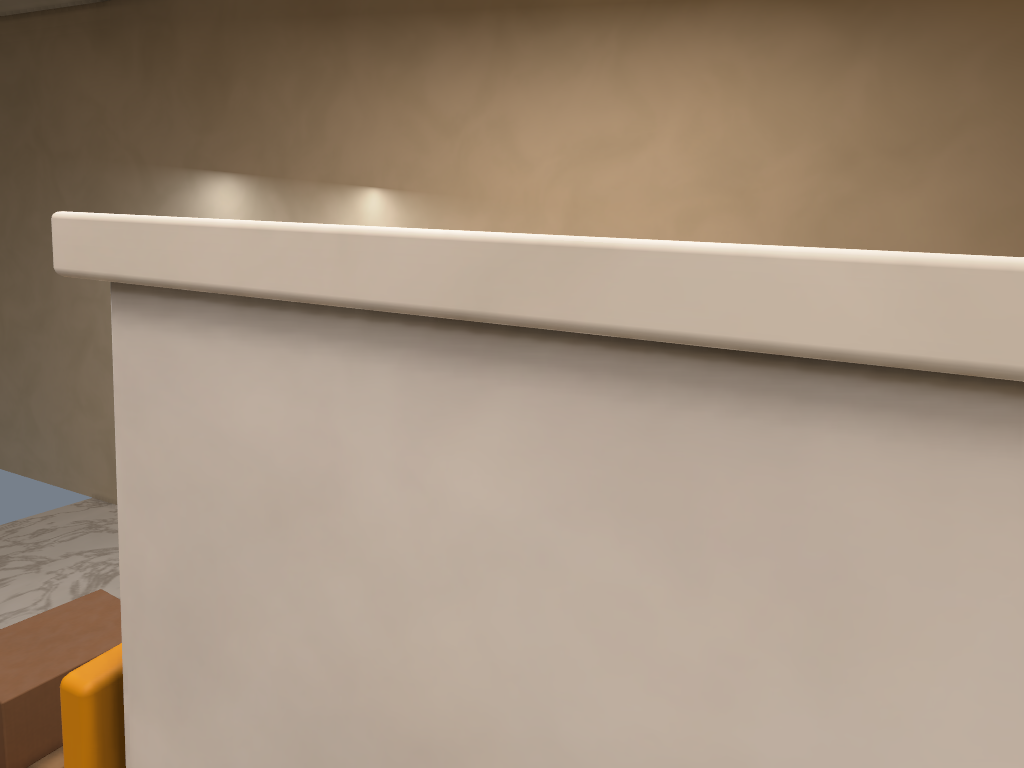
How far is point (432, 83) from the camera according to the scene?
7.973 feet

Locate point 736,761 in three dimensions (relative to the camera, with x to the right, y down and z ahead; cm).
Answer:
(15.3, 25.8, 34.8)

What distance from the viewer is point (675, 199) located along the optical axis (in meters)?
2.135

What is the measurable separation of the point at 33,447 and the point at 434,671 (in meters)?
4.892

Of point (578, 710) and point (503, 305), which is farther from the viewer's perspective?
point (578, 710)

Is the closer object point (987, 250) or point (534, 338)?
point (534, 338)

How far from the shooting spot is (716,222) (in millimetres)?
2093

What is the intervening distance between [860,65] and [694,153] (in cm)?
61.6

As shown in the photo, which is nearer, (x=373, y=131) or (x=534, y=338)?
(x=534, y=338)

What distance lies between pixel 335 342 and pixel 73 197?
4.182 m

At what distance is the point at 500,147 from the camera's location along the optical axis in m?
2.357

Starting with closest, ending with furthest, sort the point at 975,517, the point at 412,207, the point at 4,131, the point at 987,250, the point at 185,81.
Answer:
the point at 975,517, the point at 987,250, the point at 412,207, the point at 185,81, the point at 4,131

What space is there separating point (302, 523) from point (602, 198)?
82.39 inches

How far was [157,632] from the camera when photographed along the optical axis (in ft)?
1.762

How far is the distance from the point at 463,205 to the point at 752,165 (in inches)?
49.65

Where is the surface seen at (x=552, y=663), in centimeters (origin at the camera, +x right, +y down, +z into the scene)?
(3.1, 21.2, 38.6)

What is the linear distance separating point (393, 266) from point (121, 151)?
12.758 feet

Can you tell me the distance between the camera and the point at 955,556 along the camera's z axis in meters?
0.292

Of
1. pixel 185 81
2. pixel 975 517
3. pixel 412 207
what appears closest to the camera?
pixel 975 517

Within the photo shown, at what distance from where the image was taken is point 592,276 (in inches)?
12.29

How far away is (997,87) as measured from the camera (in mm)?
1752

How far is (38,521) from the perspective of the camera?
3.256 metres

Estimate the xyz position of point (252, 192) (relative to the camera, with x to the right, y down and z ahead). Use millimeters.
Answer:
(-1454, -1073, 2861)
